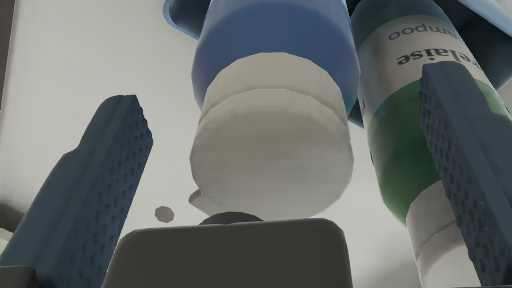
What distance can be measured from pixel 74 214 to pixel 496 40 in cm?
21.1

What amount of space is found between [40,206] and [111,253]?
0.020 metres

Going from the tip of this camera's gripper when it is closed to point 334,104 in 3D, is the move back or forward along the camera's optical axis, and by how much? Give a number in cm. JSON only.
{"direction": "back", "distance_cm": 2.4}

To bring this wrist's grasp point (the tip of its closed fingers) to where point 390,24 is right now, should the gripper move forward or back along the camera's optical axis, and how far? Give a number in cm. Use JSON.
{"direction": "forward", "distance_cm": 7.1}

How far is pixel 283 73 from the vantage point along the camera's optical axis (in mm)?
102

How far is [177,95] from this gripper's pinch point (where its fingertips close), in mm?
176

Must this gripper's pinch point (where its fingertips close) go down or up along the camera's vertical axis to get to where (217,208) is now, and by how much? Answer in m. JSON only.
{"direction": "down", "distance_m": 0.027}

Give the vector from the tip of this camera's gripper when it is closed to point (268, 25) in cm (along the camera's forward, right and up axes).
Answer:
(-1.3, -0.3, 1.9)

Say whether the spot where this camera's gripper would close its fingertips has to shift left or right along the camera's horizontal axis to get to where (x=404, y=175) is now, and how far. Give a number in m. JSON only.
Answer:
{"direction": "right", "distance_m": 0.041}

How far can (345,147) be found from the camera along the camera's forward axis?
98 mm

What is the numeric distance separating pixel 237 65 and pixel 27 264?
61 mm

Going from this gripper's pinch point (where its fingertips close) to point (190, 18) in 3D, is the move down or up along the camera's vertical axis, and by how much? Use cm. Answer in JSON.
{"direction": "up", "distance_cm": 4.6}

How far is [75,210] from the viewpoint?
9.3 cm

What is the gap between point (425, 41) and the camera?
17.9cm

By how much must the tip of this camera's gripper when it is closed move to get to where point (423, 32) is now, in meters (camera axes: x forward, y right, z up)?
(0.057, 0.062, 0.035)

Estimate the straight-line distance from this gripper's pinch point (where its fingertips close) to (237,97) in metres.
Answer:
0.032

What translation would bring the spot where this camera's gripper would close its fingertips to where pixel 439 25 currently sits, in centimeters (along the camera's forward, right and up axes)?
(6.4, 7.2, 3.9)

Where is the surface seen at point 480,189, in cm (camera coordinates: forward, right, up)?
(8.1, 4.0, -0.8)

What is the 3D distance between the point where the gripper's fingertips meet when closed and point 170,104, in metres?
0.181

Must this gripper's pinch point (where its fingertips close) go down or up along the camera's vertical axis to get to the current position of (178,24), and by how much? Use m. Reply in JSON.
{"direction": "up", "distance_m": 0.041}
